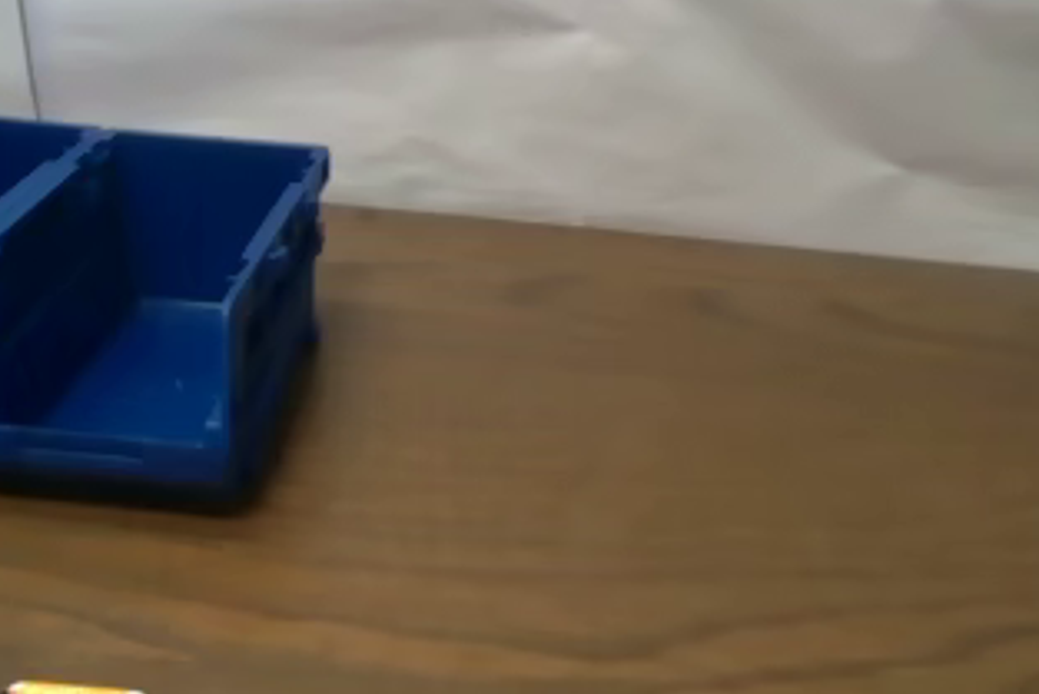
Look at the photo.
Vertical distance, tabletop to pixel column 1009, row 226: 1.5 in
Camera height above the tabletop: 9.7 in
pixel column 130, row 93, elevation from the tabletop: 2.5 in
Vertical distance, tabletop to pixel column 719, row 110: 3.4 in
